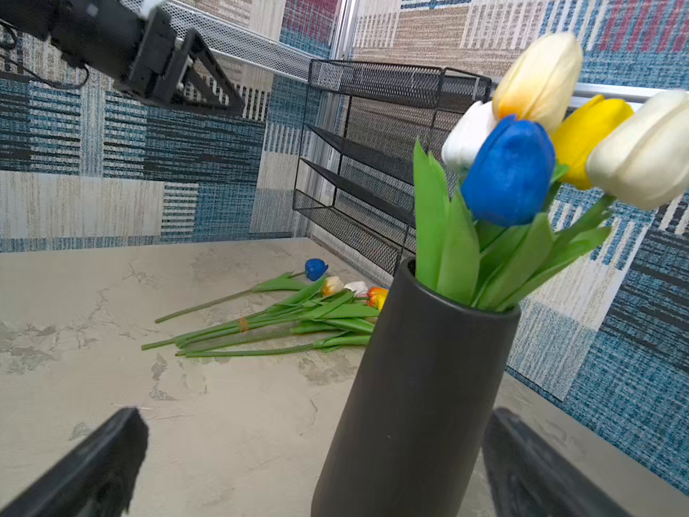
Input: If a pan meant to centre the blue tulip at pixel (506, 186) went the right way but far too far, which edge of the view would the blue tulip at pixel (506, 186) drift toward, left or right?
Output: left
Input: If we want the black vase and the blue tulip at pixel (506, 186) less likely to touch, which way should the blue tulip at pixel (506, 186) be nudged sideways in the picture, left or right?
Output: right
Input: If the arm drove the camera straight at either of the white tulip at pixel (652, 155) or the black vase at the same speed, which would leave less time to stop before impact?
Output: the white tulip
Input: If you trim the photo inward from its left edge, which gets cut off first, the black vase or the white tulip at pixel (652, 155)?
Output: the black vase
